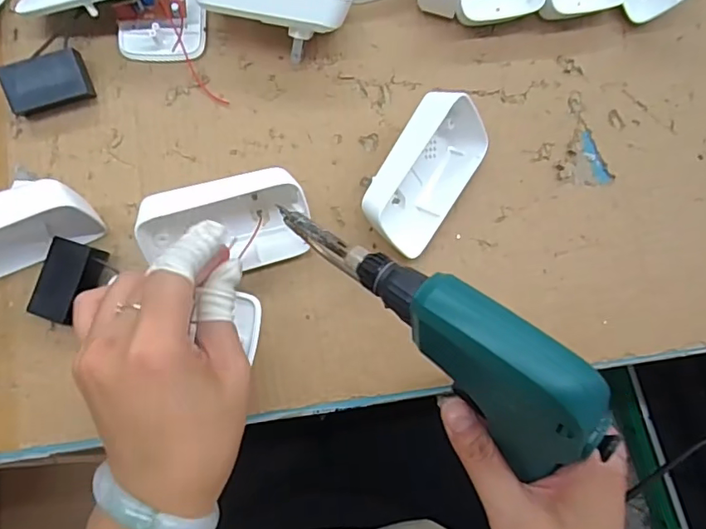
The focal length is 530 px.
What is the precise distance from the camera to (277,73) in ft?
1.195

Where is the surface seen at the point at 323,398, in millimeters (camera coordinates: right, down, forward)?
(-19, 84, 334)

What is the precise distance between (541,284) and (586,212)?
60 mm

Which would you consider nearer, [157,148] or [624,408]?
[157,148]

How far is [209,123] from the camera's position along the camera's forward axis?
35.6 centimetres

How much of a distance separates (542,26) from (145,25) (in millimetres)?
273

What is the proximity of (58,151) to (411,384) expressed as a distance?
27.2 centimetres

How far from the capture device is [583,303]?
13.77 inches

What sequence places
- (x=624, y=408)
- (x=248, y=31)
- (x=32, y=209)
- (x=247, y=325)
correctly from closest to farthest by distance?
(x=32, y=209)
(x=247, y=325)
(x=248, y=31)
(x=624, y=408)

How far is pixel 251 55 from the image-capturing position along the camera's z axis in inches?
14.39

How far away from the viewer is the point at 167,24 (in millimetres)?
350

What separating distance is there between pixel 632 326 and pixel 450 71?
0.210 m

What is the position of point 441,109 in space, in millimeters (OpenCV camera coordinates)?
(51, -89, 307)

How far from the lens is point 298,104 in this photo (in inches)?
14.23

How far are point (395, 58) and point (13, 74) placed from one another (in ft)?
0.802

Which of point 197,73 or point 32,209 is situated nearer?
point 32,209

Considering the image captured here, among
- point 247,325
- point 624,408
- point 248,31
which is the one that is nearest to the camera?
point 247,325

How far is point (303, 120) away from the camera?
0.359 meters

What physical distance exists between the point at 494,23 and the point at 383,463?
0.370 metres

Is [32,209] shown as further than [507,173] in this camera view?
No

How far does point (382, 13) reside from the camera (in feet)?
1.220

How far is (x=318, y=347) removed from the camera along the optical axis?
340mm

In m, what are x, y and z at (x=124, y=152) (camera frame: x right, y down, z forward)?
(-0.150, -0.074, 0.350)
